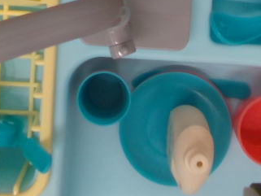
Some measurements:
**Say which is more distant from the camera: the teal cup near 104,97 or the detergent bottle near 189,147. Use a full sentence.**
For the teal cup near 104,97 versus the detergent bottle near 189,147, the deeper object is the teal cup.

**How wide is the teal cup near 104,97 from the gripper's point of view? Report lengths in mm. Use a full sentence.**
To fit around the teal cup near 104,97, the fingers should spread 57 mm.

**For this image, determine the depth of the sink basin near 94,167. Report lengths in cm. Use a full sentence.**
The estimated depth of the sink basin near 94,167 from the camera is 59.9 cm.

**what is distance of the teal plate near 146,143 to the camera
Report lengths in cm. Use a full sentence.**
In camera coordinates, the teal plate near 146,143 has a depth of 59.1 cm.

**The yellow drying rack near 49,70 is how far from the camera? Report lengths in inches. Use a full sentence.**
The estimated depth of the yellow drying rack near 49,70 from the camera is 20.7 in.

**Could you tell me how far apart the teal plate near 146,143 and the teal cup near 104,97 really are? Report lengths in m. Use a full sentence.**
The teal plate near 146,143 and the teal cup near 104,97 sit about 0.075 m from each other.

